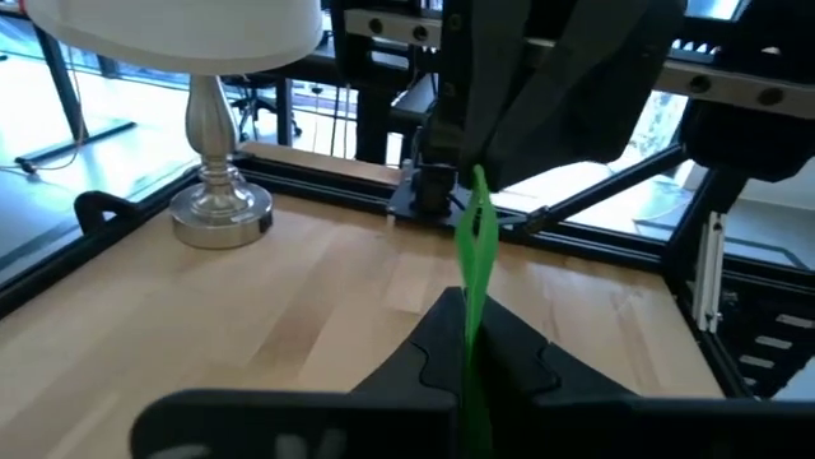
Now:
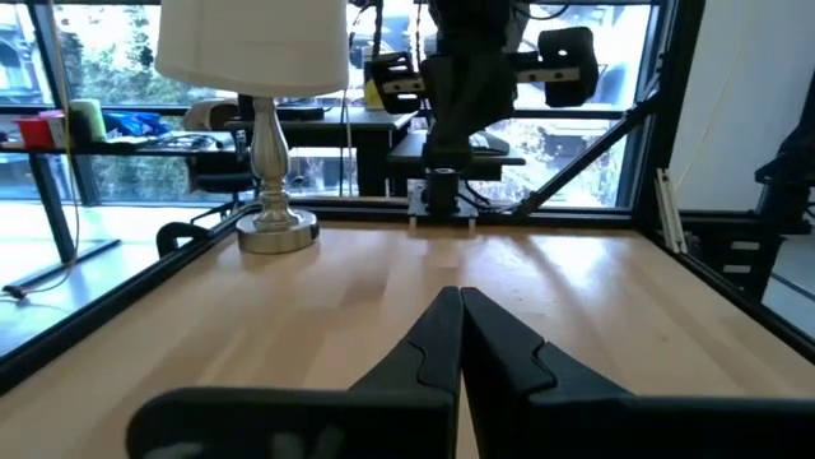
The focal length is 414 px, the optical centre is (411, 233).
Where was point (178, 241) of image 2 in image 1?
[104, 214]
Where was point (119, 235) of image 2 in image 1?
[135, 116]
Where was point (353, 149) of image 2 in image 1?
[353, 93]
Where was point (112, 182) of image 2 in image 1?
hidden
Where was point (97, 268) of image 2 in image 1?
[109, 151]
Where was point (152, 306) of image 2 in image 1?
[26, 327]
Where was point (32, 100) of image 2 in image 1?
out of view
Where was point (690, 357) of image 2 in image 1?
out of view
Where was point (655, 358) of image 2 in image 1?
out of view
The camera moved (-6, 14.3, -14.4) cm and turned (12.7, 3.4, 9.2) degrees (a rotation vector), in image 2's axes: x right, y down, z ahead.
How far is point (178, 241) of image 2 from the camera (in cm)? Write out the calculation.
Same point in image 1: (104, 214)
Lens distortion: small
Corrected for the turn = (104, 214) rotated by (-12.7, -3.4, -9.2) degrees = (63, 363)
Disparity in y = 363 - 241 = 122 px
Pixels from centre = 363 - 233 = 130 px
Depth = (focal length * move down - pixels from centre * move ahead) / disparity = (414 * 14.3 - 130 * (-14.4)) / 122 = (5920.2 - (-1872)) / 122 = 7792.2 / 122 = 63.9 cm
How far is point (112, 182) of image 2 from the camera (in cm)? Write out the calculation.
Same point in image 1: hidden, so can't triangulate
Depth ≈ 359.0 cm
